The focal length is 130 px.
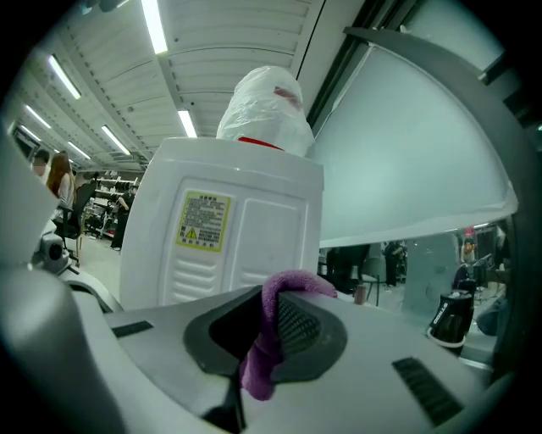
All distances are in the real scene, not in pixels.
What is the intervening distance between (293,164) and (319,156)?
4.079ft

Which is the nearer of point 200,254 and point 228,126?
point 200,254

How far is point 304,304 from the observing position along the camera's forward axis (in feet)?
0.236

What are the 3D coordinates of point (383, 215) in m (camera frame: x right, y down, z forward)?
(0.468, -0.029, 0.442)

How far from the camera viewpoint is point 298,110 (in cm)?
26.3

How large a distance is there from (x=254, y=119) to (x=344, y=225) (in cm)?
70.6

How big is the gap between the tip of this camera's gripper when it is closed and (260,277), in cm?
3.8

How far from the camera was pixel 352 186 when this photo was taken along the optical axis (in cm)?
66.9

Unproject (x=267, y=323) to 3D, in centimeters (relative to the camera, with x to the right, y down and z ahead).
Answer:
(-0.4, 8.6, 9.4)

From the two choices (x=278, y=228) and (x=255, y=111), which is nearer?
(x=278, y=228)

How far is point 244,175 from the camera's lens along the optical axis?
0.528 feet

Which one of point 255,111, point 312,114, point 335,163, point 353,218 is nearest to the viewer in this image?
point 255,111

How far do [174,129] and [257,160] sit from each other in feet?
11.300

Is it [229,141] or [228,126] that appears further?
[228,126]

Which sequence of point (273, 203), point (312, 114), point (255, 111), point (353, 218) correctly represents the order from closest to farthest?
point (273, 203) < point (255, 111) < point (353, 218) < point (312, 114)

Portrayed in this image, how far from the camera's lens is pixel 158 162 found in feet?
0.468

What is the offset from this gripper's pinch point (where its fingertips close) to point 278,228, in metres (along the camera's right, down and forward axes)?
(0.015, -0.046, 0.050)

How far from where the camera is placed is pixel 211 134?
2.301m

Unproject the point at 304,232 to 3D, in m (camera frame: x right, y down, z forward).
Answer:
(0.042, 0.013, 0.162)

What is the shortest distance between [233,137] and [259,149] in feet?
0.393

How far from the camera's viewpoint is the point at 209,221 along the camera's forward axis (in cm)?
14.3

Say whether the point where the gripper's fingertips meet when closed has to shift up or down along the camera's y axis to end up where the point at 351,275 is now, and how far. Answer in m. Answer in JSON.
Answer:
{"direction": "down", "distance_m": 0.562}

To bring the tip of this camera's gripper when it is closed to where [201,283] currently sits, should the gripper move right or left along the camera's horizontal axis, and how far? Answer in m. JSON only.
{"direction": "left", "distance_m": 0.073}

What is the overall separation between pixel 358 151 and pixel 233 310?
2.957 ft

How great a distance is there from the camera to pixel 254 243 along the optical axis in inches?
5.83

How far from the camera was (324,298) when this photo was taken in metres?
0.081

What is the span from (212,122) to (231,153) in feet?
9.263
